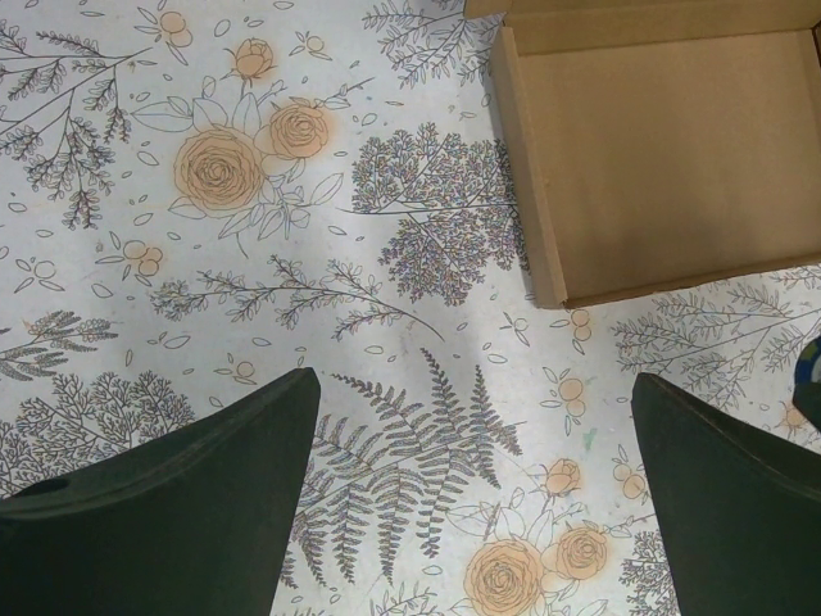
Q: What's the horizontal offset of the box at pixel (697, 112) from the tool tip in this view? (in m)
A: Relative to the jaws, the side-to-side position of the box at pixel (697, 112) is 0.117 m to the right.
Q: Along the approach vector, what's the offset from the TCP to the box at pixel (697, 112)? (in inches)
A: Projected onto the approach axis, the distance from the fingertips to the box at pixel (697, 112) comes to 7.7 in.
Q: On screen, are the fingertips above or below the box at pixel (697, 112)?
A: The fingertips appear below the box at pixel (697, 112) in the image.
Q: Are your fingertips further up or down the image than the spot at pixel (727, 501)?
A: In the image, the fingertips appear further up.
